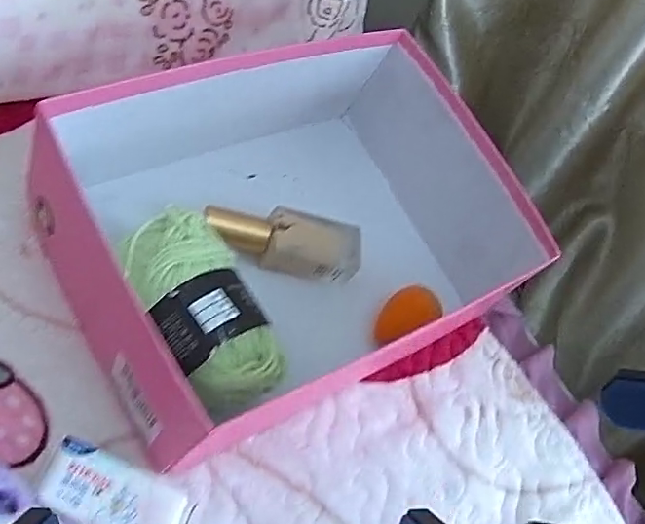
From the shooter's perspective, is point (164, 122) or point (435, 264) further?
point (435, 264)

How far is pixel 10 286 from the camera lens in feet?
1.380

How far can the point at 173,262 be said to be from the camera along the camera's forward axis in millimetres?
394

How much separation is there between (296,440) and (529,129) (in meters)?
0.571

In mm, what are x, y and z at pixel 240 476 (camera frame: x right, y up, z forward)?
(-49, -129, 425)

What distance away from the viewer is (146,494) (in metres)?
0.378

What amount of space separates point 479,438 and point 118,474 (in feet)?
0.865

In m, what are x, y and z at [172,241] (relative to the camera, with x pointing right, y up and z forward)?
(-0.083, 0.012, 0.401)

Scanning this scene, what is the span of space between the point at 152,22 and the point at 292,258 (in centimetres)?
20.1

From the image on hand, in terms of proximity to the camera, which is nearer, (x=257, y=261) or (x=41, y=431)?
(x=41, y=431)

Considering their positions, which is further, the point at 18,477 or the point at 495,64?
the point at 495,64

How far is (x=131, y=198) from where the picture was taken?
48.8cm

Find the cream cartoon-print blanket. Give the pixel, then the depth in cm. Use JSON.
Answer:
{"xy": [314, 454], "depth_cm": 45.2}

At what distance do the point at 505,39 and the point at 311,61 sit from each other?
17.40 inches

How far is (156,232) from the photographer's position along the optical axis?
1.319 ft

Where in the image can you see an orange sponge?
[405, 312]

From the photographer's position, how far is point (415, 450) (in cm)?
48.3

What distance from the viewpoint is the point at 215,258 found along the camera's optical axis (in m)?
0.409

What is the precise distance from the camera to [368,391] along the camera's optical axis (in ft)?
1.617
